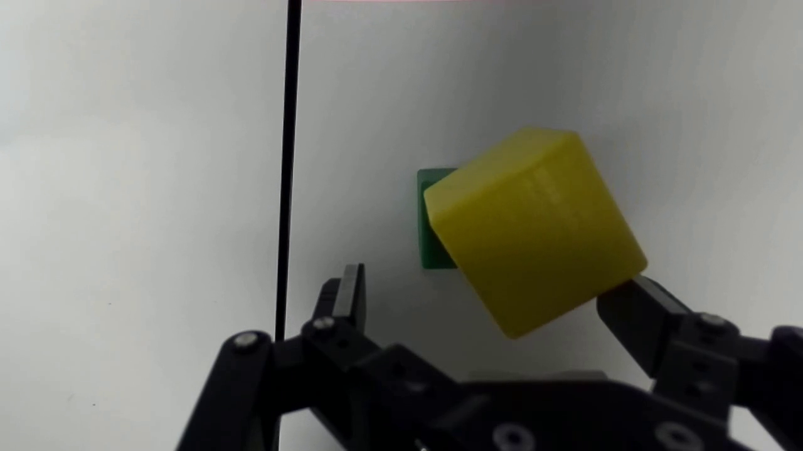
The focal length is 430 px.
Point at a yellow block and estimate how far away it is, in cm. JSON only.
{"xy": [528, 223], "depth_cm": 13.6}
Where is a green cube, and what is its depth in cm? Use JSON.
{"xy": [436, 260], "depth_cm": 23.8}
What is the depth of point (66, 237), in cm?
29.7
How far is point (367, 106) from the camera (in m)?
0.265
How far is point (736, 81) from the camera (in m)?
0.254
